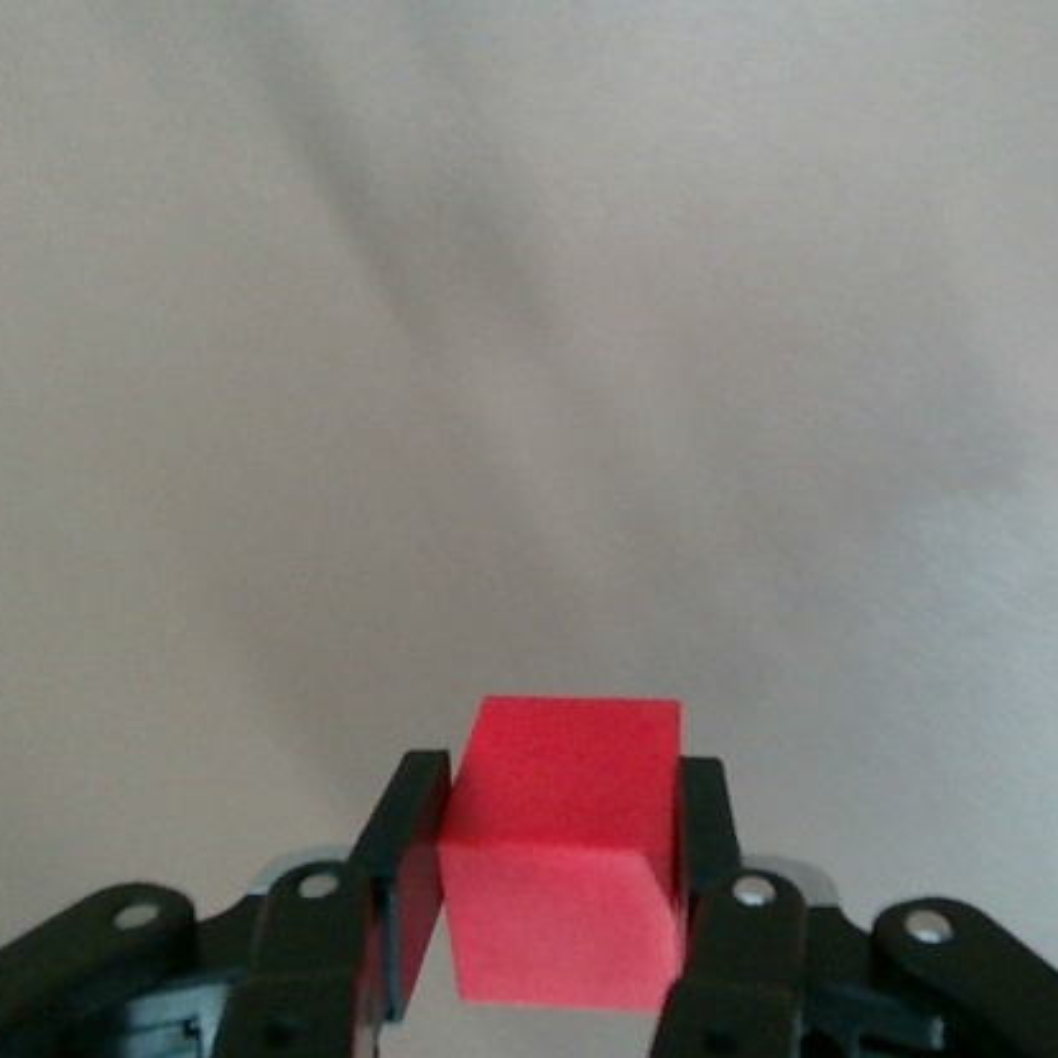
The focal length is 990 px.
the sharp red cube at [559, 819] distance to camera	13.8 cm.
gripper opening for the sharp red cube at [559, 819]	3.2 cm.
